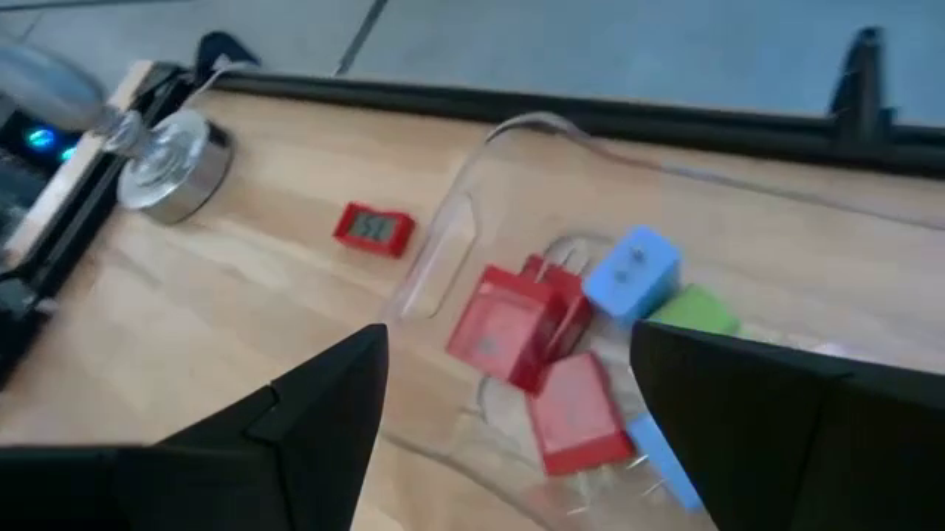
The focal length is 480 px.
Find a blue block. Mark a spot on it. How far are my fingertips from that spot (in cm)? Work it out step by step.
Where the fingertips would meet: at (517, 344), depth: about 10.9 cm
Blue block: at (631, 282), depth: about 23.7 cm
Ahead = object depth - fingertip depth = 23.7 - 10.9 = 12.8 cm
Right of the fingertips: about 6.9 cm
Down from the fingertips: about -0.9 cm
Straight-line distance = sqrt(ahead^2 + right^2 + down^2) = sqrt(12.8^2 + 6.9^2 + (-0.9)^2) = 14.6 cm
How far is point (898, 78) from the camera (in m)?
1.10
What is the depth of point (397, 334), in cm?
34.7
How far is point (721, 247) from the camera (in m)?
0.28
